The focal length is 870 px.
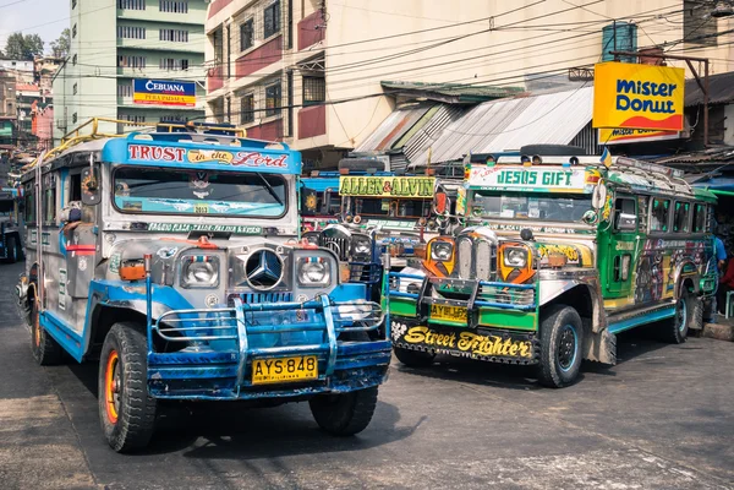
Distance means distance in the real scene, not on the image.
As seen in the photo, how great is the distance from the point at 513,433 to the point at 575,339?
110 inches

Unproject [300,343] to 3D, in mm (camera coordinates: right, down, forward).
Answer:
(-487, 719, 6387)

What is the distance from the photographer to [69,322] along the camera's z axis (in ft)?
27.3

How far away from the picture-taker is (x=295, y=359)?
20.1 feet

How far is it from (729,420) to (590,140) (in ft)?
50.6

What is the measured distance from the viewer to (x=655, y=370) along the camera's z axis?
11023 millimetres

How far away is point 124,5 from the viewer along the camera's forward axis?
61.8 metres

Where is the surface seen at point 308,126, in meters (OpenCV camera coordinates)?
(-1.97, -4.01, 29.69)

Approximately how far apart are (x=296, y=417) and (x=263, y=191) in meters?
2.14

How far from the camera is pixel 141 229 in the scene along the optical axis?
7.76 meters

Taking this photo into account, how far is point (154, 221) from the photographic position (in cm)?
786

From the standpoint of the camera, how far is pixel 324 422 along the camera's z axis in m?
7.27

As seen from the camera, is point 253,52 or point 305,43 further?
point 253,52

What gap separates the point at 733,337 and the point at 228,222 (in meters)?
9.42

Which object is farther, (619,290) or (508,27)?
(508,27)

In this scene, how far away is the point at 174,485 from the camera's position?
570 centimetres

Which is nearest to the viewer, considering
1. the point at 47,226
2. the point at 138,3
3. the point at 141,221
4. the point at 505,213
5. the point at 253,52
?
the point at 141,221

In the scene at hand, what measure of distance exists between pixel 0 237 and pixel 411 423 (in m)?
24.2

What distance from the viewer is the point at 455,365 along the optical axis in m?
11.0

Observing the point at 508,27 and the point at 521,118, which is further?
the point at 508,27

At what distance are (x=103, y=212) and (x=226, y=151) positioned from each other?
1.23 meters

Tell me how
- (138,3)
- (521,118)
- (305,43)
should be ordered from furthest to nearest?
(138,3)
(305,43)
(521,118)

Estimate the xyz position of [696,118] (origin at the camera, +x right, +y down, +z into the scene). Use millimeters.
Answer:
(7412, -2847, 19656)
